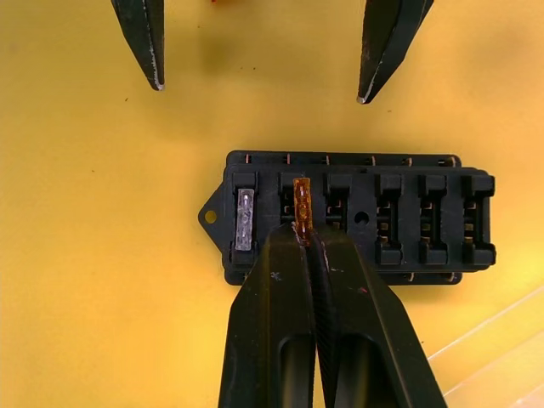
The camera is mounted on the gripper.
Prompt: Does the camera see the spot at pixel (127, 18) from a shorter distance than the spot at pixel (414, 111)? Return a boolean.
Response: true

Prompt: Say how far the spot at pixel (161, 325) is from the spot at pixel (212, 77).
Response: roughly 9.4 centimetres

Prompt: What's the range from the camera to the spot at pixel (340, 153)?
Response: roughly 12.1 centimetres

